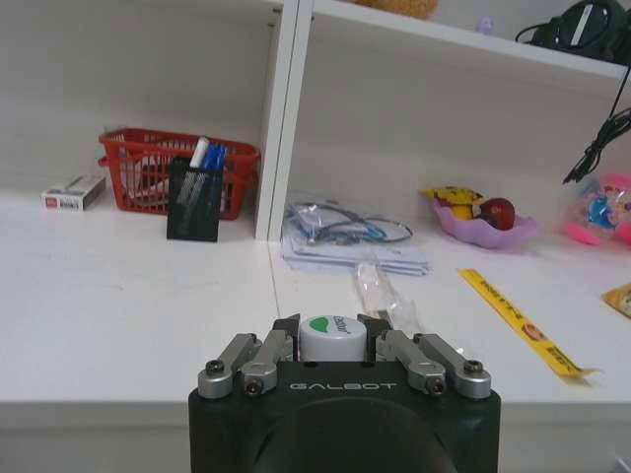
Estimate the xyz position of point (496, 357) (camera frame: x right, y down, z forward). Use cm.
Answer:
(19.6, 12.4, 40.9)

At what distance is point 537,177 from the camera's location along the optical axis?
2.930ft

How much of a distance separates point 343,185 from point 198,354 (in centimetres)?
55.3

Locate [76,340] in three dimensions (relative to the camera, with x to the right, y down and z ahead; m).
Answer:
(-0.199, 0.085, 0.327)

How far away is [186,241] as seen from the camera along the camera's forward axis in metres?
0.548

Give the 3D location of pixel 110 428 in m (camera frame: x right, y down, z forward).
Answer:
(-0.142, 0.134, 0.274)

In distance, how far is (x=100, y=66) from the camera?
67.0cm

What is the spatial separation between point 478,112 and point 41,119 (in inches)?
33.20

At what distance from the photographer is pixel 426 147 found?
2.697ft

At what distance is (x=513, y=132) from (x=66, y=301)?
87.6 cm

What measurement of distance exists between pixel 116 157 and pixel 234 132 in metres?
0.243

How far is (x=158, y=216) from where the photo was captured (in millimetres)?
608

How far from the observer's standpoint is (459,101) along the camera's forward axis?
2.609ft

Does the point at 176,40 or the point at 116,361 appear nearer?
the point at 116,361

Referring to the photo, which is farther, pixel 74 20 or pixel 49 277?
pixel 74 20

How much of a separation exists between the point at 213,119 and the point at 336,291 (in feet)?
1.427

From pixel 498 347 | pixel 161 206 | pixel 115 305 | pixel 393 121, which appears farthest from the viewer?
pixel 393 121

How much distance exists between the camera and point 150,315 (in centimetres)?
37.8

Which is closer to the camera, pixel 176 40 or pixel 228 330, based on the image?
pixel 228 330

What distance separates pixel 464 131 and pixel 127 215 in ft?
2.228

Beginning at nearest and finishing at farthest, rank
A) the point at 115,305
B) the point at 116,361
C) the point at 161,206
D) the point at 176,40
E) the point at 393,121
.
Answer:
the point at 116,361 < the point at 115,305 < the point at 161,206 < the point at 176,40 < the point at 393,121

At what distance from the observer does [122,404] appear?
0.275 metres

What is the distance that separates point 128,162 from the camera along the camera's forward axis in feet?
1.870
